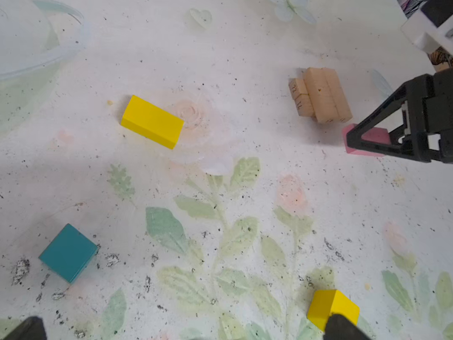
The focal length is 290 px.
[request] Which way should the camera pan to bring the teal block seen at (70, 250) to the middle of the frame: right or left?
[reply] Left.
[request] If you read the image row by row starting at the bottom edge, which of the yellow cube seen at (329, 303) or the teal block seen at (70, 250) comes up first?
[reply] The yellow cube.
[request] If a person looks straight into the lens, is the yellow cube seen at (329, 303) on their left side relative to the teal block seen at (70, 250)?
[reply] Yes.
